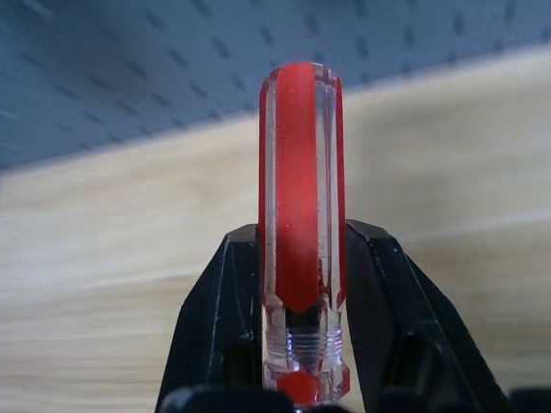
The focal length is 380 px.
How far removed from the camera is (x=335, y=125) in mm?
96

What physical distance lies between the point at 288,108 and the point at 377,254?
4.1 cm

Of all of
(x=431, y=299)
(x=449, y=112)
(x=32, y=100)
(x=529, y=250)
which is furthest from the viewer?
(x=32, y=100)

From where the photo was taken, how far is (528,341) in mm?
160

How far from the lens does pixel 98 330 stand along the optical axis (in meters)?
0.225

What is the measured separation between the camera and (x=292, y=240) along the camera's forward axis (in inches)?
3.51

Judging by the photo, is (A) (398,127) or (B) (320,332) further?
(A) (398,127)

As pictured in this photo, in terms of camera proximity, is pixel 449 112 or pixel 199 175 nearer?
pixel 449 112

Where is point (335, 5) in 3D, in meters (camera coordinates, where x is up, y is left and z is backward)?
(0.098, -0.029, -0.183)

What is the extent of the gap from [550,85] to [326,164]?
173mm

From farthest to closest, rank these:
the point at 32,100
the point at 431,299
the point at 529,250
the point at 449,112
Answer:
the point at 32,100
the point at 449,112
the point at 529,250
the point at 431,299

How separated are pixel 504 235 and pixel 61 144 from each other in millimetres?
295

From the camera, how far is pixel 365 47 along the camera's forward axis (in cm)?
20.6

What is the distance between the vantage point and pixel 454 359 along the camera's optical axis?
6.2 centimetres

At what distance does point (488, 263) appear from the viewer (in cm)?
17.4

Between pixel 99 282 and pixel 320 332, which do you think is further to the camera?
pixel 99 282

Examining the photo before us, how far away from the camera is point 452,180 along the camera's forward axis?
19.2 cm

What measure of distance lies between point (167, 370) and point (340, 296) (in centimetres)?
4.4

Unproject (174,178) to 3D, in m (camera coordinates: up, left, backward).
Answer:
(0.018, 0.067, -0.250)

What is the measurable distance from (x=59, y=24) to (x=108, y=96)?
0.177ft

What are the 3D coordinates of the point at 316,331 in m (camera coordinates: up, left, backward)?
(-0.029, -0.009, -0.088)

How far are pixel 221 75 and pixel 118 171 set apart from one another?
0.104m

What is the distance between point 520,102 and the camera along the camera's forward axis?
7.71 inches
